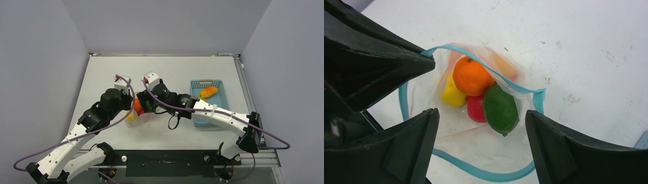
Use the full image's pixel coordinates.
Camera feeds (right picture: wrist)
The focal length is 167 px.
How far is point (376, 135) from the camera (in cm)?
8.5
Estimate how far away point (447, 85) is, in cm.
34.4
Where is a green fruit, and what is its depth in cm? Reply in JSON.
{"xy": [500, 109], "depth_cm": 25.9}
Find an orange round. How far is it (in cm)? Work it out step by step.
Pixel: (471, 76)
Edges: (455, 66), (486, 88)
Size in pixels = sqrt((486 - 455)^2 + (88 - 66)^2) = 38 px
Real size: about 6.6 cm
Distance = focal length * real size / size in pixels = 167 * 6.6 / 38 = 29.0 cm
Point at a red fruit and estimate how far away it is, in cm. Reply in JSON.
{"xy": [476, 109], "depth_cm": 31.3}
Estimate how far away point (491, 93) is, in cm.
27.0
